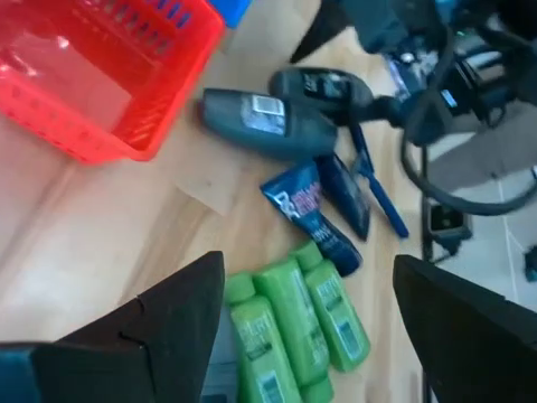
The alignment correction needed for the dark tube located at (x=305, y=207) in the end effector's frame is 0.01 metres right and 0.04 metres down.
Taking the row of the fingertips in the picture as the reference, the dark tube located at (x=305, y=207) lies above it.
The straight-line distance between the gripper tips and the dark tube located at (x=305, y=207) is 0.17 metres.
